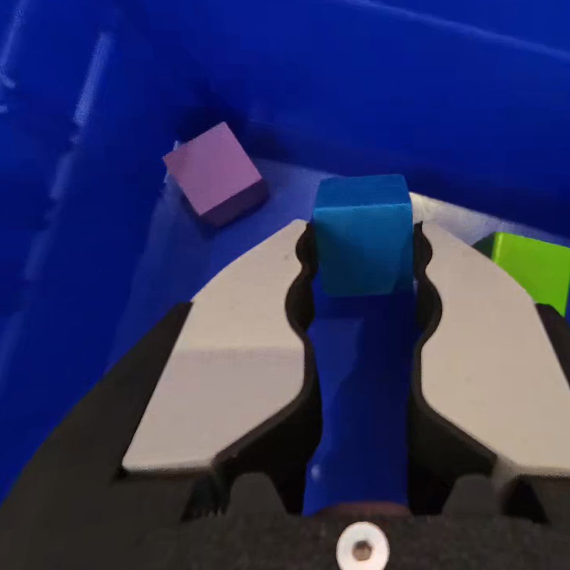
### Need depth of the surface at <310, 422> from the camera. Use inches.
Estimated at 2.9 inches.

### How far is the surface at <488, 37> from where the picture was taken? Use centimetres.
The surface at <488, 37> sits about 9.6 centimetres away.

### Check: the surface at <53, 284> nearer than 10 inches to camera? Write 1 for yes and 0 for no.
1

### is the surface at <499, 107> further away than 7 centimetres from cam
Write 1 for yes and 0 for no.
1

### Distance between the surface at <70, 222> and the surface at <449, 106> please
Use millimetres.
They're about 123 millimetres apart.

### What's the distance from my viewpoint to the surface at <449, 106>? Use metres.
0.126 metres from the camera.

